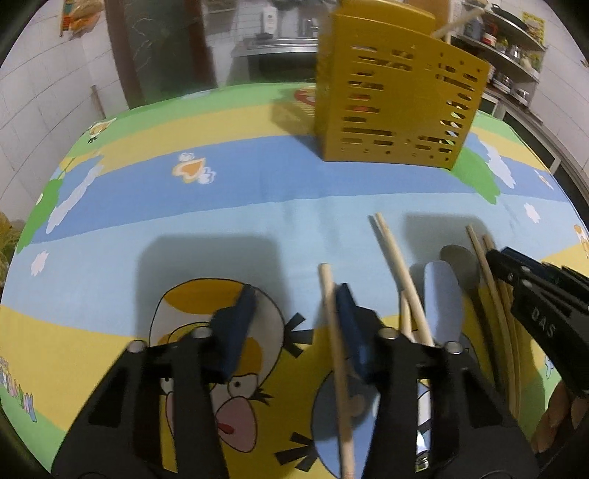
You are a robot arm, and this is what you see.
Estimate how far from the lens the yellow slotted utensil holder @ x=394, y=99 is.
It's roughly 14.6 cm from the lens.
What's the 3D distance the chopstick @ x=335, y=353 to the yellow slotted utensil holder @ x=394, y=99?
Roughly 18.4 cm.
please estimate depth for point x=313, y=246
Maybe 14.4 cm.
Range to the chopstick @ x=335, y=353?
It's about 10.4 cm away.
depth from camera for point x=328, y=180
Point x=328, y=180 sits about 18.1 cm away.
